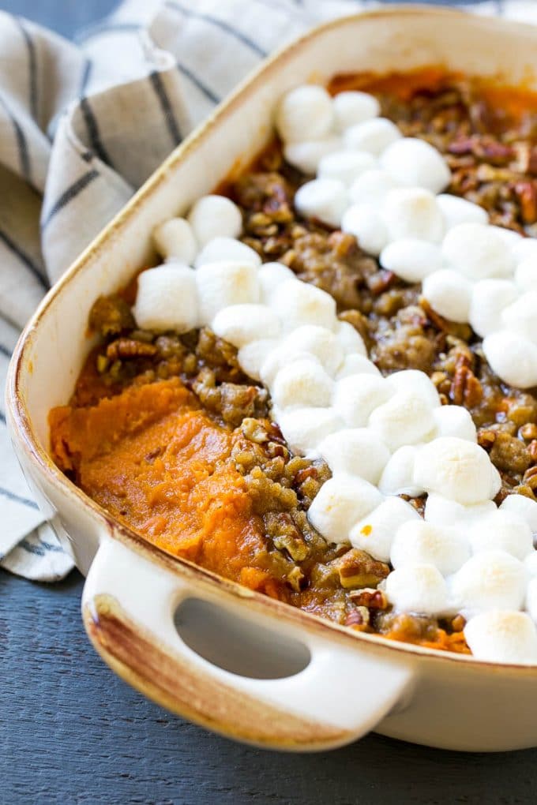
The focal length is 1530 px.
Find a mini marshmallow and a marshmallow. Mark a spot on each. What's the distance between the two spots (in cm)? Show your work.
Mini marshmallow: at (429, 547), depth ~ 30.7 cm
Marshmallow: at (456, 470), depth ~ 31.9 cm
Gap across the image ~ 1.6 cm
Depth gap = 31.9 - 30.7 = 1.2 cm
Straight-line distance = sqrt(gap across the image**2 + depth gap**2) = sqrt(1.6**2 + 1.2**2) = 2.0 cm
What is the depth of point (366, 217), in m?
0.39
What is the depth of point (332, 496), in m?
0.32
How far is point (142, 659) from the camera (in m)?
0.28
